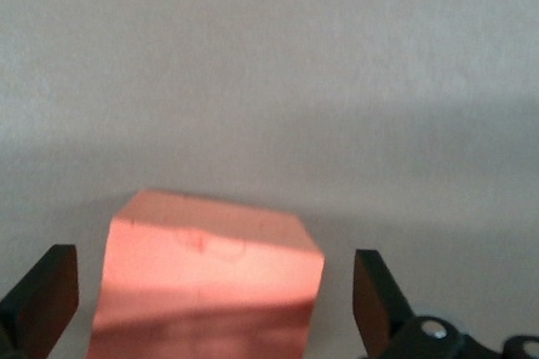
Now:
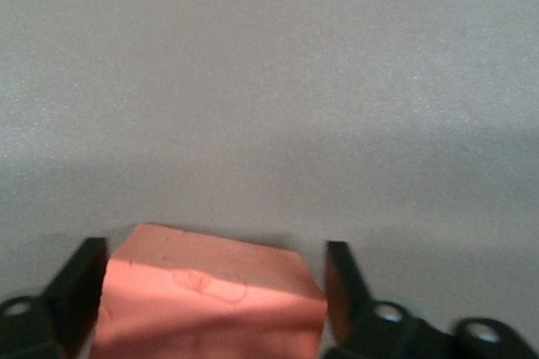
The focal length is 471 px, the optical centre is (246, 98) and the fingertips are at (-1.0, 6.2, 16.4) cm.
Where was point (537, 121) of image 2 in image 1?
[532, 84]
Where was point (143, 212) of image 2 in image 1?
[144, 179]
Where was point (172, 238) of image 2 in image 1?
[173, 201]
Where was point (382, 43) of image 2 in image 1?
[378, 8]
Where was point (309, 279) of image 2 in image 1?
[306, 238]
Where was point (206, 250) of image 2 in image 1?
[206, 212]
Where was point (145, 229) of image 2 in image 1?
[147, 194]
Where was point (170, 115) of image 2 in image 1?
[168, 84]
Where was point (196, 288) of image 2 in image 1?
[196, 246]
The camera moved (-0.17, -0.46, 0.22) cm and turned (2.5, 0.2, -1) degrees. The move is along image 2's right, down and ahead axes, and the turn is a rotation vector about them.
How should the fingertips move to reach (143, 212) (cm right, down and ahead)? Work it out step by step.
Match in image 1: (144, 179)
Lens distortion: small
Without the rotation = (144, 179) rotated by (-2.5, -0.2, 1) degrees = (140, 199)
Parallax in y = 199 - 212 = -13 px
Pixels from centre = 199 - 98 = 101 px
Depth = (focal length * move down - pixels from centre * move ahead) / parallax = (471 * (-0.46) - 101 * 0.22) / (-13) = (-216.66 - 22.22) / (-13) = -238.88 / (-13) = 18.4 cm
Right of the camera = (x - centre x) * depth / focal length = (143 - 246) * 18.4 / 471 = -4.0 cm
Down from the camera = (y - centre y) * depth / focal length = (212 - 98) * 18.4 / 471 = 4.5 cm
From the fingertips = (right, down, depth) - fingertips = (-4.0, 4.5, 18.4) - (-1.0, 6.2, 16.4) = (-3.0, -1.7, 2.0) cm
Would the fingertips close on that exact spot? no
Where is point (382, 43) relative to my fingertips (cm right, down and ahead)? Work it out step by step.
Match in image 1: (378, 8)
Lens distortion: small, but there's too little parallax to triangulate reliably
Depth ≈ 18.7 cm
Right of the camera = (x - centre x) * depth / focal length = (382 - 246) * 18.7 / 471 = 5.4 cm
Down from the camera = (y - centre y) * depth / focal length = (43 - 98) * 18.7 / 471 = -2.2 cm
From the fingertips = (right, down, depth) - fingertips = (5.4, -2.2, 18.7) - (-1.0, 6.2, 16.4) = (6.4, -8.4, 2.3) cm
Would the fingertips close on that exact spot? no
